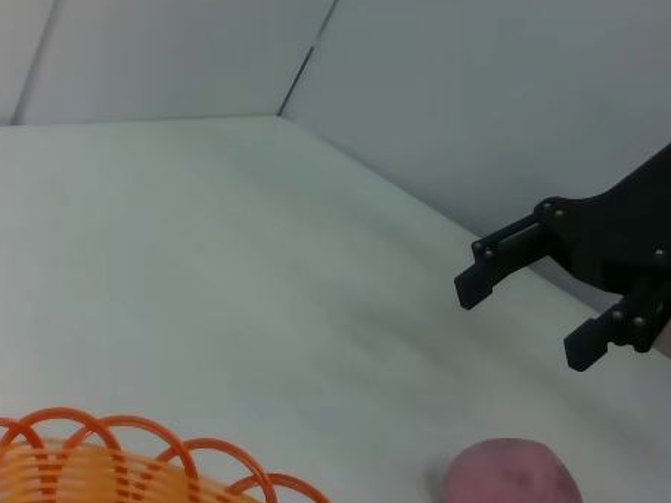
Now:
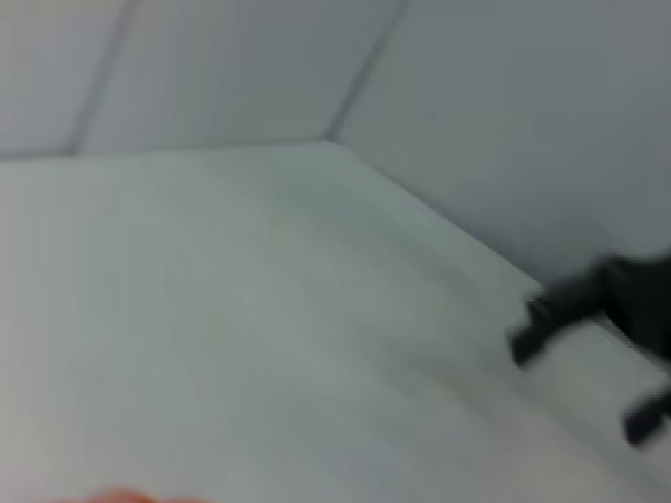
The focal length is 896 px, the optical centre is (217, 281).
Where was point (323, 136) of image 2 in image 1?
[273, 112]
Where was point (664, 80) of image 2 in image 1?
[597, 34]
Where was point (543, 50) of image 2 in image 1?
[479, 13]
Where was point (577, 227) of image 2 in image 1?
[523, 186]
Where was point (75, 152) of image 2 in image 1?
[18, 122]
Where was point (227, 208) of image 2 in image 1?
[175, 175]
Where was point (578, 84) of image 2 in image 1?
[515, 45]
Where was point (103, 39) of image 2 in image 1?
[38, 3]
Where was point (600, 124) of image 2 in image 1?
[539, 82]
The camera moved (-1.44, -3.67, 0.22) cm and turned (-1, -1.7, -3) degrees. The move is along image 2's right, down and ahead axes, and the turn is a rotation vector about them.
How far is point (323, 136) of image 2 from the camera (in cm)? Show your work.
In image 1: (273, 112)
Lens distortion: small
With the camera's turn undone = (273, 112) rotated by (1, 1.7, 3) degrees = (309, 99)
Parallax in y = 99 − 136 = -37 px
Pixels from centre = 99 − 281 = -182 px
Depth = (focal length × move down − pixels from centre × move ahead) / parallax = (896 × (-3.67) − (-182) × 0.22) / (-37) = (-3288.32 − (-40.04)) / (-37) = -3248.28 / (-37) = 87.8 cm
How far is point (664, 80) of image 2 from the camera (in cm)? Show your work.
In image 1: (597, 34)
Lens distortion: small
With the camera's turn undone = (597, 34) rotated by (1, 1.7, 3) degrees = (644, 35)
Parallax in y = 35 − 80 = -45 px
Pixels from centre = 35 − 281 = -246 px
Depth = (focal length × move down − pixels from centre × move ahead) / parallax = (896 × (-3.67) − (-246) × 0.22) / (-45) = (-3288.32 − (-54.12)) / (-45) = -3234.2 / (-45) = 71.9 cm
